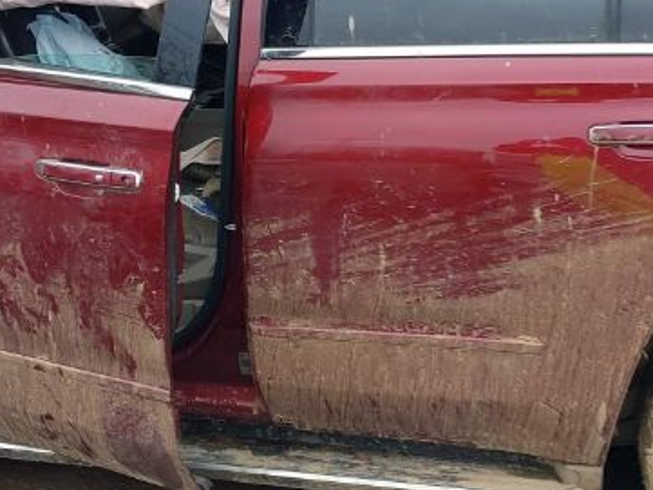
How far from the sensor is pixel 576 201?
2290 millimetres

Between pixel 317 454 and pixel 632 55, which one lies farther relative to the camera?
pixel 317 454

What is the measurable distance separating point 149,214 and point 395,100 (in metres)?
0.62

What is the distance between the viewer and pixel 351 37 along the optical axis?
2.41m

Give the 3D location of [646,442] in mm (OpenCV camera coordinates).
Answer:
(739, 455, 2488)

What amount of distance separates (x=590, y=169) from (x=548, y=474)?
79 cm

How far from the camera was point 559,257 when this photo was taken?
2.33 metres

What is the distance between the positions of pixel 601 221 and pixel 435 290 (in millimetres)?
398

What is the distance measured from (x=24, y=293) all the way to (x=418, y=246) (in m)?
0.99

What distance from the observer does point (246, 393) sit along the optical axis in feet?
8.96

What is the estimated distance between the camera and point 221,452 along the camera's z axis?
8.83 feet

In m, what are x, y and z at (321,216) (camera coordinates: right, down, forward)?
(-0.01, -0.07, 2.42)

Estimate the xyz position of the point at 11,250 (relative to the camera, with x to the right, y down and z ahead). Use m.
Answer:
(-0.78, 0.01, 2.56)

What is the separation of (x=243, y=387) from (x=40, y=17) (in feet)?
4.06

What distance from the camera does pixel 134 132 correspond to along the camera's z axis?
238 cm

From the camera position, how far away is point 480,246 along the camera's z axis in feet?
7.74

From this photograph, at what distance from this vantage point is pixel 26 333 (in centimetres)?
262

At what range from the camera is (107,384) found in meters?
2.55

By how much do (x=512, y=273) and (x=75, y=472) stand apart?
160cm

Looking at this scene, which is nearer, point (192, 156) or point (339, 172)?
point (339, 172)
